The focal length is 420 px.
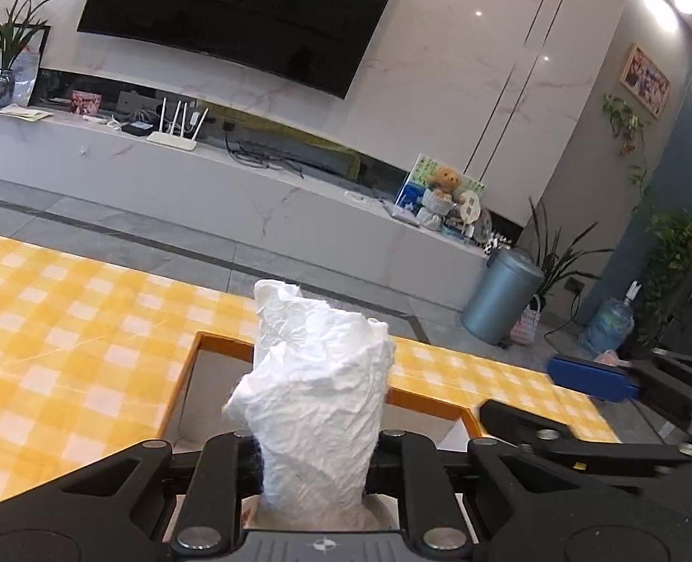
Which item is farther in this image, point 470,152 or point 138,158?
point 470,152

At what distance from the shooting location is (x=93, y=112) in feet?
4.922

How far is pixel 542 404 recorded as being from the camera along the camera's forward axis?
2.032ft

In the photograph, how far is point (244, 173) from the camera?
1.543m

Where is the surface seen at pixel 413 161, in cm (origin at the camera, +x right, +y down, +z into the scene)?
(31.6, -55.8, 188.4)

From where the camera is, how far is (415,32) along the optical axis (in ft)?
5.200

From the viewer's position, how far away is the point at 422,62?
1.659 meters

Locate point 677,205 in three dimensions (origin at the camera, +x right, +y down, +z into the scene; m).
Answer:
(2.245, -0.566, 2.150)

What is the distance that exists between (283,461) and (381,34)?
185.6cm

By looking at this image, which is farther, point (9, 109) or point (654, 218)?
point (654, 218)

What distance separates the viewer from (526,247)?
7.171 feet

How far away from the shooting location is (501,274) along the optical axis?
68.53 inches

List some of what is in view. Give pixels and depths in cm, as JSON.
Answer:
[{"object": "crumpled white paper wad", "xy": [319, 391], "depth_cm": 10.1}]

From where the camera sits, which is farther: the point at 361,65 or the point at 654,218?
the point at 654,218

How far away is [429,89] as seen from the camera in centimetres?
172.4

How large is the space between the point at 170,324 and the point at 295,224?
4.173 feet

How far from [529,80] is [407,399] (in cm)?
199.3

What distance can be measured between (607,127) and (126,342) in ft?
8.108
